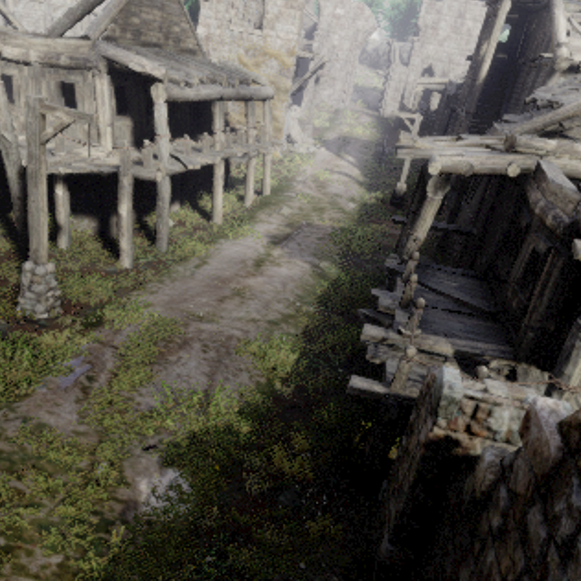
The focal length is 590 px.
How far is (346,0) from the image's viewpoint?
191 feet

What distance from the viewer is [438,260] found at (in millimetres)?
24287

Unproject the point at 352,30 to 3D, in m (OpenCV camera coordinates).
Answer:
(5.78, -24.42, 59.22)

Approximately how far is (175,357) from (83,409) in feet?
9.15

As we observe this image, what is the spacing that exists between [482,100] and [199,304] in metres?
25.9

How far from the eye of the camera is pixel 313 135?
48613 millimetres

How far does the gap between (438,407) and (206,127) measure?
23691 mm

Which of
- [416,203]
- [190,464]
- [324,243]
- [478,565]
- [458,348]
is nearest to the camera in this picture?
[478,565]

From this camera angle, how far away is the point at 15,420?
9732 mm

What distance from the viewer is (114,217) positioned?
20354 millimetres

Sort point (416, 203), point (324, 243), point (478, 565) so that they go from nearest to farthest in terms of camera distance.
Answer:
point (478, 565)
point (416, 203)
point (324, 243)

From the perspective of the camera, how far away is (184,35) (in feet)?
80.9

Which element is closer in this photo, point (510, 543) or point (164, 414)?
point (510, 543)

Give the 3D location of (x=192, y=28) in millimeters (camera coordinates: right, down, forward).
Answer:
(-4015, -10415, 25033)

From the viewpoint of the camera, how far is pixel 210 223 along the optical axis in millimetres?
24252

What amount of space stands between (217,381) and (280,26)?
30.5 metres

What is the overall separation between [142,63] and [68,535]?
15.1 m

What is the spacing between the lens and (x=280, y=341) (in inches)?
555

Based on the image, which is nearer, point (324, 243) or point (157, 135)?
point (157, 135)

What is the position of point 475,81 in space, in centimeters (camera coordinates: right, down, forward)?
(974, -1085, 3264)

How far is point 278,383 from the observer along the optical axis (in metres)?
12.4

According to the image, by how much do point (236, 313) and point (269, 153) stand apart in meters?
13.8

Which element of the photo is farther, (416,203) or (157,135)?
(157,135)
